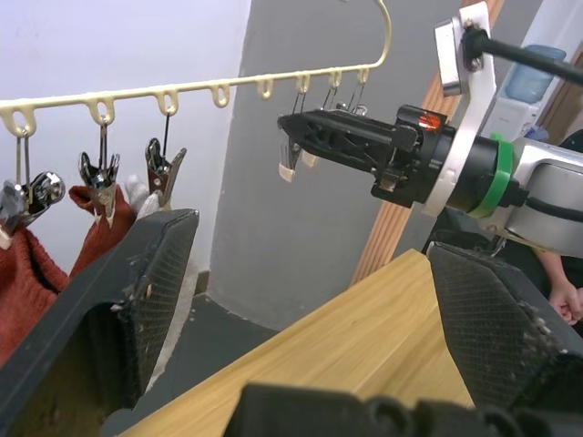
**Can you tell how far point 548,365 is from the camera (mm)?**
About 61 mm.

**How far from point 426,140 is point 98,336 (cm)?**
Approximately 19.2 cm.

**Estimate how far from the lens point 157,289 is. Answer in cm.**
The camera is 7.1 cm from point 157,289.

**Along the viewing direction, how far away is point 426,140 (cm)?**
It's roughly 20.4 cm from the lens.

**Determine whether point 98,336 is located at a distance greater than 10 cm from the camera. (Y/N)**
N

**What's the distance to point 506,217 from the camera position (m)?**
About 0.215 m.

